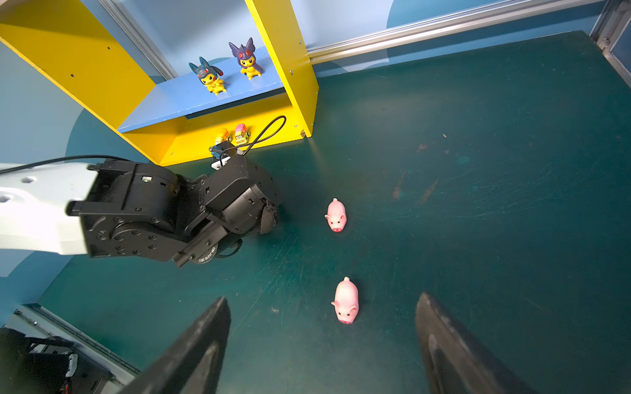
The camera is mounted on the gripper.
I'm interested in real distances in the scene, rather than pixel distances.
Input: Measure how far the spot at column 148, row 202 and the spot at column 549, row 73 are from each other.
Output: Approx. 67.1 centimetres.
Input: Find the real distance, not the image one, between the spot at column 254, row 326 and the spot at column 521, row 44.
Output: Approx. 75.0 centimetres.
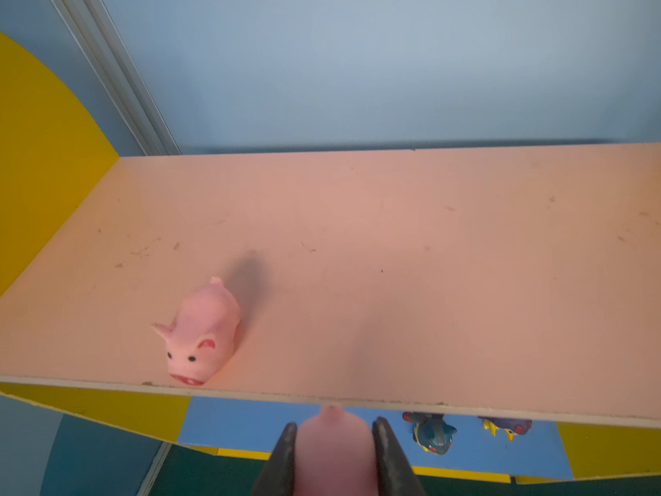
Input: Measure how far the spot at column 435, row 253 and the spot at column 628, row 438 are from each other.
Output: Approx. 26.2 centimetres.
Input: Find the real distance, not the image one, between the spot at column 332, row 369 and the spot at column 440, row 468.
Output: Approx. 28.9 centimetres.
